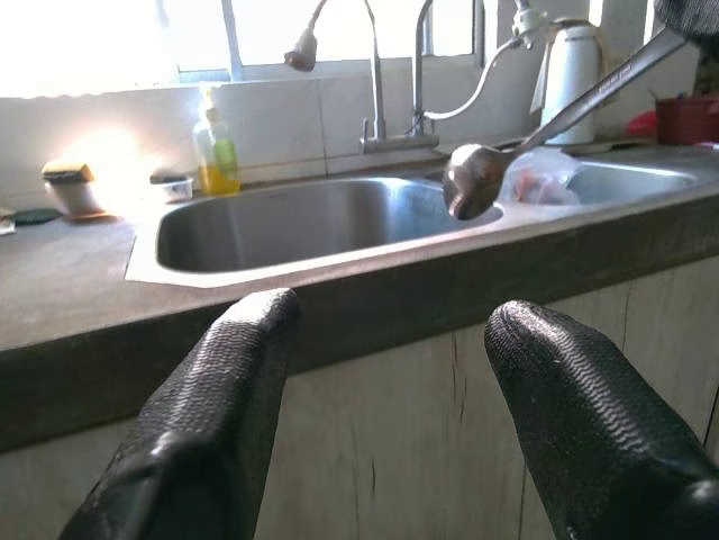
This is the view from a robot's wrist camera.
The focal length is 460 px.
1. Tell me the distance from the viewpoint to point 693,181. Use centimetres.
~68.7 centimetres
2. What's the distance between point 154,342 and point 410,462? Use centimetres.
~33.5 centimetres
3. Report the depth value at point 580,506. Use centimetres.
~6.5 centimetres
